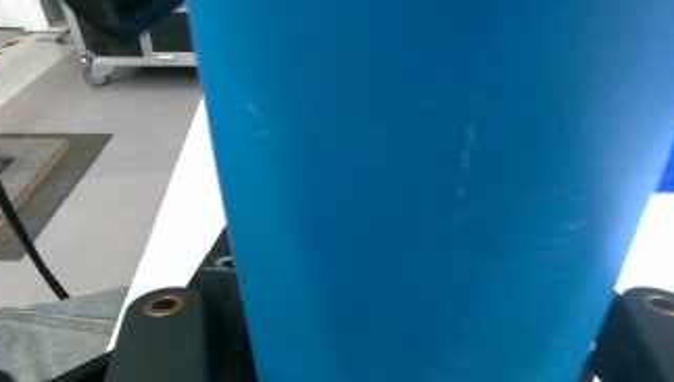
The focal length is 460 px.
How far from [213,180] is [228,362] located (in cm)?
22.1

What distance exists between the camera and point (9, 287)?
107.0 cm

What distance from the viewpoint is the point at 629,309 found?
2.80 inches

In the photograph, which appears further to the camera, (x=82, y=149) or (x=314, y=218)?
(x=82, y=149)

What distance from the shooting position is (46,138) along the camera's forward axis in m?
1.555

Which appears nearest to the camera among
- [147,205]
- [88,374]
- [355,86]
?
[355,86]

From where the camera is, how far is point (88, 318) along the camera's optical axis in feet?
1.032

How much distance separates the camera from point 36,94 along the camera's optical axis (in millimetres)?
1865

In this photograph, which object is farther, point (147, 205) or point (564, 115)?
point (147, 205)

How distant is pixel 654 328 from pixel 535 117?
1.90 inches

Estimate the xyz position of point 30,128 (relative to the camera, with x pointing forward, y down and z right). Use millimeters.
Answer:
(1649, -226, -1108)

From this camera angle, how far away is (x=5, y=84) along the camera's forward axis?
6.396ft

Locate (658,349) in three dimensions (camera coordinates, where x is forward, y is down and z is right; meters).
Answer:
(0.062, 0.022, 0.045)

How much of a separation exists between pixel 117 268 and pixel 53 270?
0.157 m

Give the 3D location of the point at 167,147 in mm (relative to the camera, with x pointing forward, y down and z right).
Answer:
(1544, -147, -571)

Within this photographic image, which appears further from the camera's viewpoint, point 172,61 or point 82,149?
point 172,61

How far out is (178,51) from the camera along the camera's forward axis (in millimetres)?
1856

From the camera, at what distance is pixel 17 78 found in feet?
6.569

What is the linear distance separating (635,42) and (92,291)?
118.9 centimetres

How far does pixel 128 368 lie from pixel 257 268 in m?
0.023

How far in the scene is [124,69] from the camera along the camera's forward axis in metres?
2.071

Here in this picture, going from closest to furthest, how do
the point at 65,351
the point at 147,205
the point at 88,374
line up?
the point at 88,374 → the point at 65,351 → the point at 147,205

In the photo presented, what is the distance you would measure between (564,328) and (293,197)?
4.0 centimetres
